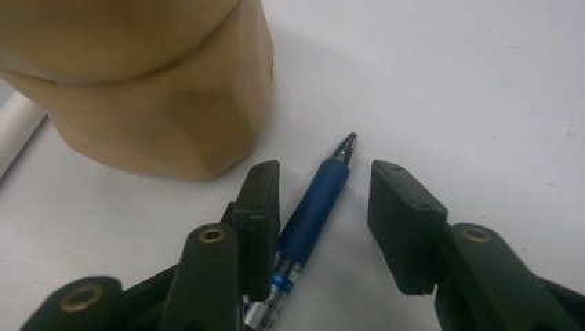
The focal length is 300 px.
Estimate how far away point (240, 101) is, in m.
0.09
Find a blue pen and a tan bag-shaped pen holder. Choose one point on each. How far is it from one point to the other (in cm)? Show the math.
Blue pen: at (300, 236), depth ≈ 9.8 cm
Tan bag-shaped pen holder: at (145, 72), depth ≈ 6.3 cm
Gap across the image ≈ 5.4 cm
Depth gap = 9.8 - 6.3 = 3.5 cm
Total distance = √(gap across the image² + depth gap²) = √(5.4² + 3.5²) = 6.4 cm
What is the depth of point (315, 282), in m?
0.10
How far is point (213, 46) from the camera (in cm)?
7.1
